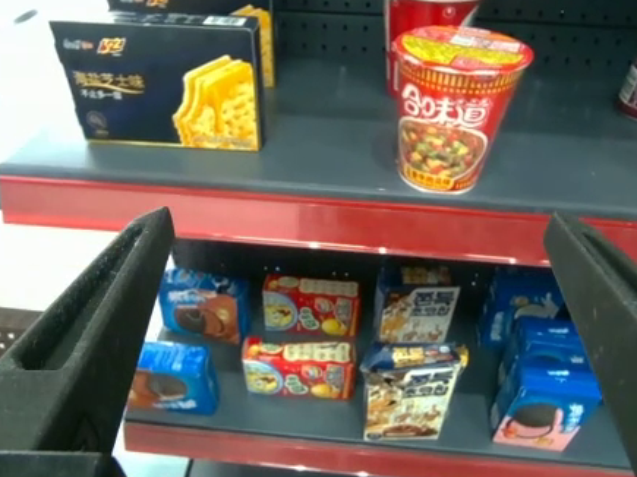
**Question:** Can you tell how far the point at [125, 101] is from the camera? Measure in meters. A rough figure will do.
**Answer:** 0.40

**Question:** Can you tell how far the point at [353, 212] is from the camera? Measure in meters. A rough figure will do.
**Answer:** 0.37

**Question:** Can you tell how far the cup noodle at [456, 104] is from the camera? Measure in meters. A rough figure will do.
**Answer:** 0.31

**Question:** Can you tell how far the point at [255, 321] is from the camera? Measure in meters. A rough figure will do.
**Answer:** 0.74

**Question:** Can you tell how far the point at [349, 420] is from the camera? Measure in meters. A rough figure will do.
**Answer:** 0.63

